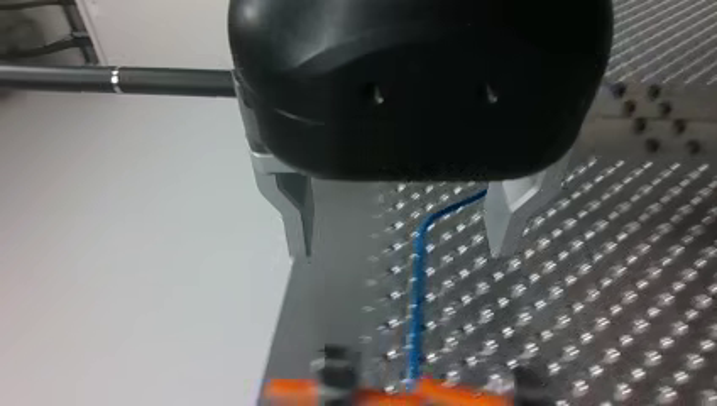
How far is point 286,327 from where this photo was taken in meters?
0.279

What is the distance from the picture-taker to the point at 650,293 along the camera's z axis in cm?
29.0

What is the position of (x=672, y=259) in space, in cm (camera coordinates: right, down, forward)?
(18.5, 2.4, 30.9)

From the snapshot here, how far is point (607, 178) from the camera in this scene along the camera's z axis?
14.61 inches

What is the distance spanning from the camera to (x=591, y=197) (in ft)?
1.165

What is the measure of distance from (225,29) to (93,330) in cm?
154.8

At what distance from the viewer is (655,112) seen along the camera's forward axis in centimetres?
43.6

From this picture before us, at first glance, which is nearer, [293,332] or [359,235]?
[293,332]

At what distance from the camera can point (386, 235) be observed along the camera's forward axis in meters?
0.331

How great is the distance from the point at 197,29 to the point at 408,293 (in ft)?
5.347

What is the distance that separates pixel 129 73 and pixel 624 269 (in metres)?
0.506

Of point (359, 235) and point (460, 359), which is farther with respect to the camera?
point (359, 235)

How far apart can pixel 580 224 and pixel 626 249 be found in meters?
0.031

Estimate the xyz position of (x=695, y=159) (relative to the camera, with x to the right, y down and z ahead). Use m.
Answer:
(0.248, -0.044, 0.385)

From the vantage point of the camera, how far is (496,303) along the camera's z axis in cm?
29.0

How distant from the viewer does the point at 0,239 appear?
377 millimetres

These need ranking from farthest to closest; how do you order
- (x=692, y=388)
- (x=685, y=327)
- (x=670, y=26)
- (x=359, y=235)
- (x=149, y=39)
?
(x=149, y=39) > (x=670, y=26) > (x=359, y=235) > (x=685, y=327) > (x=692, y=388)
